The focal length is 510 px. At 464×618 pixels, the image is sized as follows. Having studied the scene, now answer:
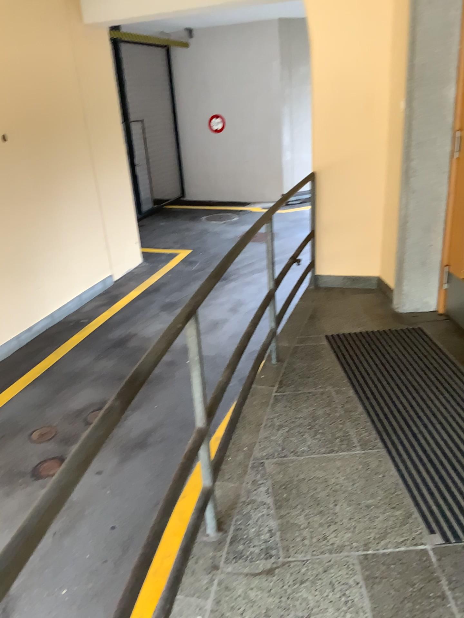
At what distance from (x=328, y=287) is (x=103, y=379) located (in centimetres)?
222

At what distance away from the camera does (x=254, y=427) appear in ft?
8.31

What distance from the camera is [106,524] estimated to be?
3203 mm

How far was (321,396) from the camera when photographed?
2.75 metres

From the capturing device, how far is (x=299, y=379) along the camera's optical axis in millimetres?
2926

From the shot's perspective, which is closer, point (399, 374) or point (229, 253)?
point (229, 253)

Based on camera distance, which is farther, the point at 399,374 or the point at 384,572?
the point at 399,374

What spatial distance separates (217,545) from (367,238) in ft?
9.37

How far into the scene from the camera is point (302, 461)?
227 cm

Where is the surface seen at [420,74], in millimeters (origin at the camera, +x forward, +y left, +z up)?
(3162, -1165, 1399)

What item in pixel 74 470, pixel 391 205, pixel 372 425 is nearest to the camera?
pixel 74 470

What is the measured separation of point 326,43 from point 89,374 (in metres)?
3.46

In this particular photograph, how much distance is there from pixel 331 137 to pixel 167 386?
8.43 feet

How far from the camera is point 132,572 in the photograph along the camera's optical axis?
2914 millimetres

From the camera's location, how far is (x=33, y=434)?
4.16 metres

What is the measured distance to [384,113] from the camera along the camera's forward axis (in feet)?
12.0

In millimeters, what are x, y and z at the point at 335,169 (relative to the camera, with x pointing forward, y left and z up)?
(3947, -805, 1023)

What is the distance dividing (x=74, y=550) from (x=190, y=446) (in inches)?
71.3

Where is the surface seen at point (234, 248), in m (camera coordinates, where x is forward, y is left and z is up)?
(2.09, -0.01, 0.22)

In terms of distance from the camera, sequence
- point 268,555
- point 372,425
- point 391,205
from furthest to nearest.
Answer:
point 391,205 → point 372,425 → point 268,555

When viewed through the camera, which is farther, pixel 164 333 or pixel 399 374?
pixel 399 374

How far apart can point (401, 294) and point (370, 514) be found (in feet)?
6.54

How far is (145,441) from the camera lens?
392 cm
